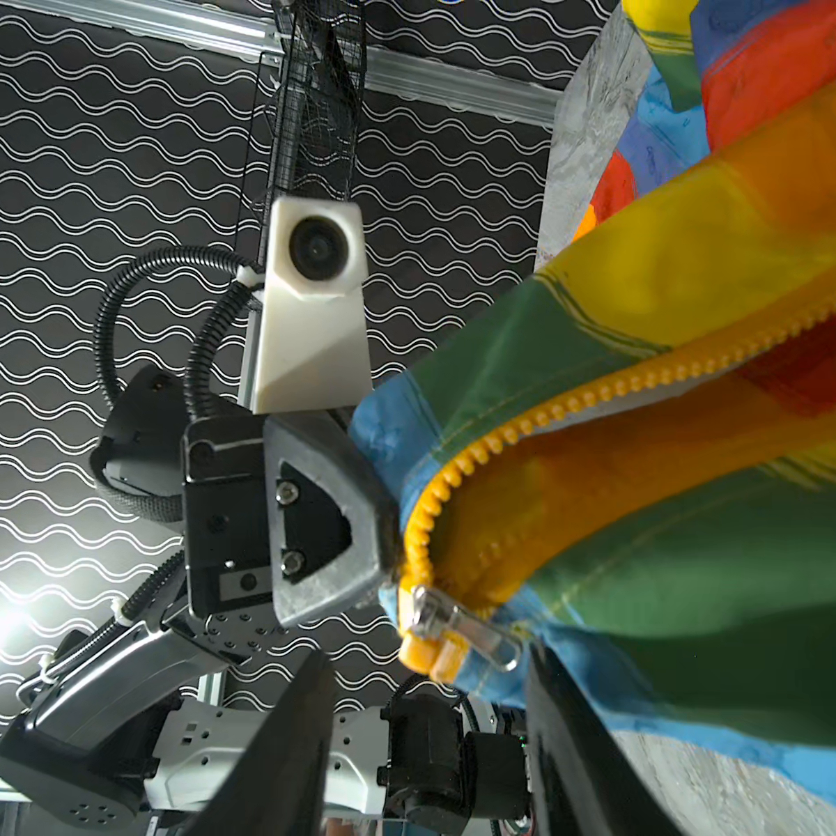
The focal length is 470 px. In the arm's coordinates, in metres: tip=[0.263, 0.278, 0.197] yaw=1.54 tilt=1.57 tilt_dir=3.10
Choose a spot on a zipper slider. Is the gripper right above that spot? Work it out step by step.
Zipper slider: pixel (428, 614)
Spot straight below the gripper: (428, 673)
Error right in the picture ~ 0.009 m
Error up in the picture ~ 0.006 m
Picture right, in the arm's axes = (cos(yaw), sin(yaw)) = (cos(1.54), sin(1.54)) = (0.031, 1.000)
Picture up, in the arm's axes = (-sin(yaw), cos(yaw)) = (-1.000, 0.031)
Move = error right * picture right + error up * picture up = 0.009 * (0.031, 1.000) + 0.006 * (-1.000, 0.031) = (-0.006, 0.009) m
Target = tip + move = (0.263, 0.278) + (-0.006, 0.009) = (0.257, 0.287) m
Distance to move = sqrt((-0.006)**2 + 0.009**2) = 0.011 m
Lined up (within 0.02 m)? 0.011 < 0.02, so yes
